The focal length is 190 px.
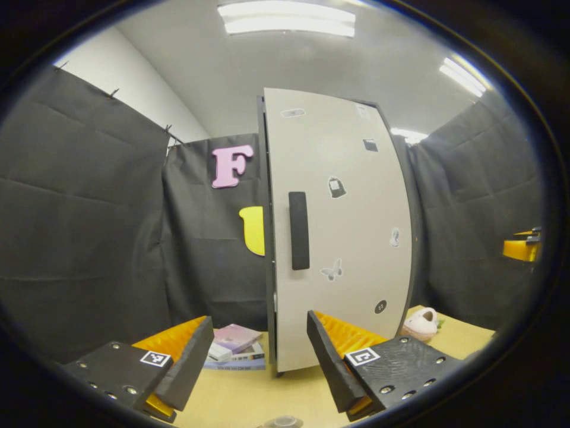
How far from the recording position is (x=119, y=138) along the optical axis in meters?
0.630

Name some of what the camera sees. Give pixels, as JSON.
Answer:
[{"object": "cabinet", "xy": [339, 196]}, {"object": "black vertical handle", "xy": [299, 230]}]

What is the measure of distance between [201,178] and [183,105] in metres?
1.742

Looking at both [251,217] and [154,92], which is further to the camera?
[154,92]

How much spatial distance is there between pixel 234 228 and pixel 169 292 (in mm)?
587

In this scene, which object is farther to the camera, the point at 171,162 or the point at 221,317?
the point at 171,162

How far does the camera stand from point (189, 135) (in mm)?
2087

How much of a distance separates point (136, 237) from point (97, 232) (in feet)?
0.848

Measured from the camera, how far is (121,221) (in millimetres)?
648

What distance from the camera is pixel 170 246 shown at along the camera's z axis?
0.935m

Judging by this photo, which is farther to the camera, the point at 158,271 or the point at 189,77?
the point at 189,77

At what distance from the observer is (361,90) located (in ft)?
5.940

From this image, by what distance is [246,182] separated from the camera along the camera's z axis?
111.6 centimetres

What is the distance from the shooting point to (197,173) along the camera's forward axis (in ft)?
3.672

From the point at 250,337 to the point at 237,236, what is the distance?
0.599 metres

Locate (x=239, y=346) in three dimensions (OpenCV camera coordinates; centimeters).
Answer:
(-12.9, 50.3, 47.7)

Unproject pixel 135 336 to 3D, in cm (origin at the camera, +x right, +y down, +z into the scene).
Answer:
(-66.8, 66.7, 49.4)

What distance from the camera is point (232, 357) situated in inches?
16.85
